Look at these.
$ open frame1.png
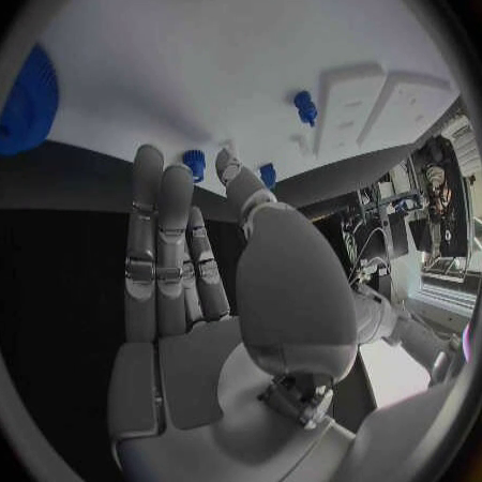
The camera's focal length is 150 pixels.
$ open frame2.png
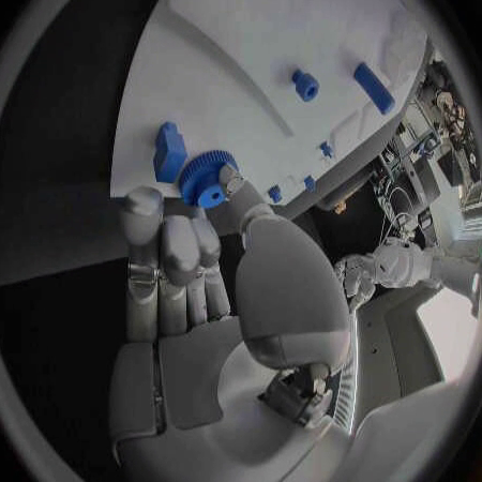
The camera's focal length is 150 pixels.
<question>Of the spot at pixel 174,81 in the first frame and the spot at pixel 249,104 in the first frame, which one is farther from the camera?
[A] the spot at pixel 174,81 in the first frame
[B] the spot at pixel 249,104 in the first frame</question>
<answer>B</answer>
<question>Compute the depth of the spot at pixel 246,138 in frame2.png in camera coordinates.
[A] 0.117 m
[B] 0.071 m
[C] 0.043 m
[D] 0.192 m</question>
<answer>A</answer>
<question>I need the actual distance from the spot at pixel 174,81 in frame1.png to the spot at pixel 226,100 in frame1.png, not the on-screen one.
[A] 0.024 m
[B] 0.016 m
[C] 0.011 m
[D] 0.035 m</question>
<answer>D</answer>
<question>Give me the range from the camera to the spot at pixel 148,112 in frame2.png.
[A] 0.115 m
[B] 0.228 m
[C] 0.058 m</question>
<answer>C</answer>
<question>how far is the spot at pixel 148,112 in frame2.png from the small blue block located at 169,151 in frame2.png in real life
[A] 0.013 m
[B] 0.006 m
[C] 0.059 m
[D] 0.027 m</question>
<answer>D</answer>
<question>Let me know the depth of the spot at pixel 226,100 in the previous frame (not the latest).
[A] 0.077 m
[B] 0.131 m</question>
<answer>A</answer>
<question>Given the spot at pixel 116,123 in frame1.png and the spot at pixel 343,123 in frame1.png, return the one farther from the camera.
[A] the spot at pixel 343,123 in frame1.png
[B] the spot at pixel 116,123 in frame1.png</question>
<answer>A</answer>
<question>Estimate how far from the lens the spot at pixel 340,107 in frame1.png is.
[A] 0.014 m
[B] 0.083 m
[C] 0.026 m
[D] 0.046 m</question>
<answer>B</answer>
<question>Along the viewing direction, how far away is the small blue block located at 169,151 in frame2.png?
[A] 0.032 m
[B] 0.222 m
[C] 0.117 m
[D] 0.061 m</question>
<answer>D</answer>
